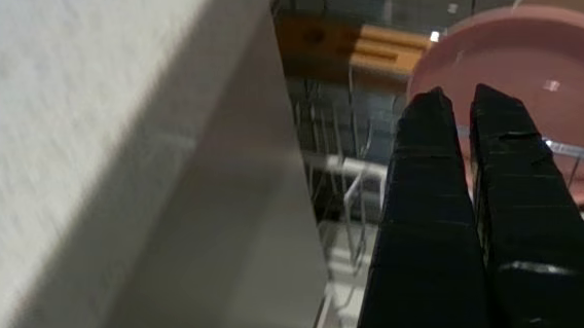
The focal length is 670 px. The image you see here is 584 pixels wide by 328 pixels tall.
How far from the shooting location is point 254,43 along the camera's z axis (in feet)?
1.076

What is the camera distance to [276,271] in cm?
44.4

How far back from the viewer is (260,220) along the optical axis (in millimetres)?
389

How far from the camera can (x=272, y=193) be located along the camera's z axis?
39.9 centimetres

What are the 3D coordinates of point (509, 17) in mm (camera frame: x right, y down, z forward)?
(151, -102, 446)

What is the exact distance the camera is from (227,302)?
14.48 inches

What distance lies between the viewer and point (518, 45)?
0.467 metres

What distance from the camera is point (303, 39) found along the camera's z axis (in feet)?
1.929

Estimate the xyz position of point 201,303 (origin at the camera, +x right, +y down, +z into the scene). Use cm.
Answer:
(-4.2, 6.7, 33.5)

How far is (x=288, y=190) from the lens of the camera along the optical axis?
16.97 inches

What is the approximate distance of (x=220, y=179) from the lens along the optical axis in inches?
12.70
